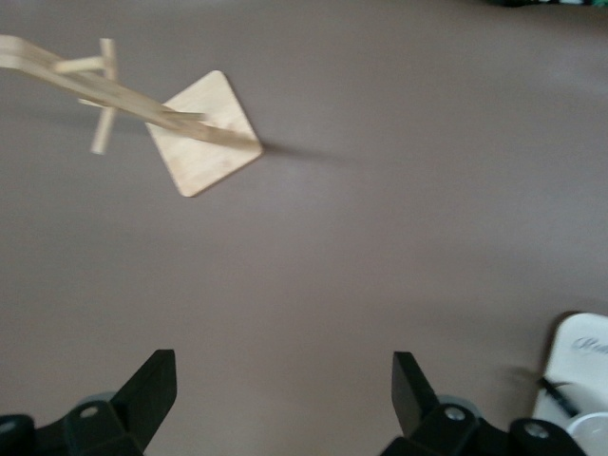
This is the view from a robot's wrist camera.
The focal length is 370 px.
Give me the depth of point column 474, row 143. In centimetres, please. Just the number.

54.0

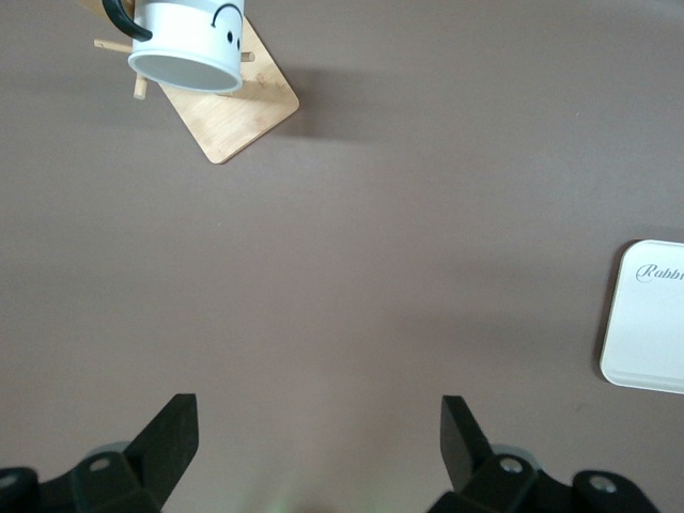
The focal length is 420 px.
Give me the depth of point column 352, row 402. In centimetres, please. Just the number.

66.3

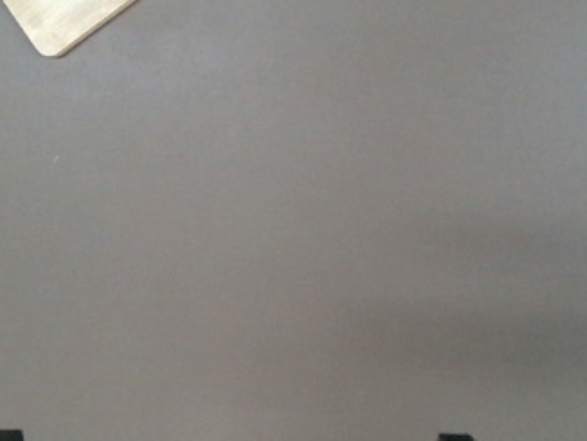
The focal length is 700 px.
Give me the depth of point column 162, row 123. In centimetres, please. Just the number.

62.5

